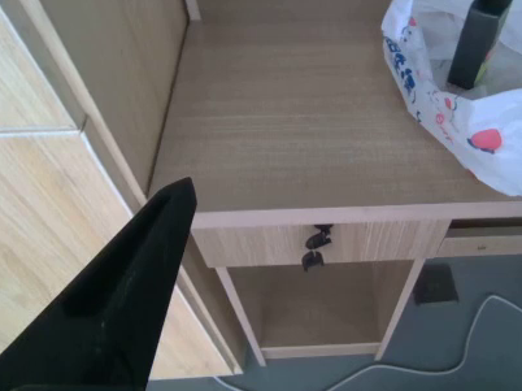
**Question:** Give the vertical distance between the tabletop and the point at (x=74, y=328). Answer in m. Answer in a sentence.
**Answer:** Measured up from the tabletop, the point at (x=74, y=328) is at 0.277 m.

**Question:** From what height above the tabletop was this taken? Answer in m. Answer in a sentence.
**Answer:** The camera is 0.356 m above the tabletop.

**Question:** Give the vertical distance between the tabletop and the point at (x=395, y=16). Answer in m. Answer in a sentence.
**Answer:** The point at (x=395, y=16) is 0.065 m above the tabletop.

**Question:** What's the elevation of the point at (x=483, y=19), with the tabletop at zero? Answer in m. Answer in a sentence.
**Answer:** Measured up from the tabletop, the point at (x=483, y=19) is at 0.096 m.

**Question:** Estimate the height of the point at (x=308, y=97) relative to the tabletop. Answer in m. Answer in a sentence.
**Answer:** The point at (x=308, y=97) is 0.000 m above the tabletop.

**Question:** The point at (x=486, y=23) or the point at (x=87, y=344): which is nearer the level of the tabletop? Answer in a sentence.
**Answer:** Of the point at (x=486, y=23) and the point at (x=87, y=344), the point at (x=486, y=23) is lower.

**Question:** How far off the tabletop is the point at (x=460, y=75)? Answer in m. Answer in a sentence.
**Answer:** Relative to the tabletop, the height of the point at (x=460, y=75) is 0.022 m.

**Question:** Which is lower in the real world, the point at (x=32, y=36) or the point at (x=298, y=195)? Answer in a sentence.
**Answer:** The one that's lower is the point at (x=298, y=195).

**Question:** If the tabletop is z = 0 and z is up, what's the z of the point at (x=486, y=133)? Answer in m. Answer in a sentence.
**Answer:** Relative to the tabletop, the height of the point at (x=486, y=133) is 0.084 m.

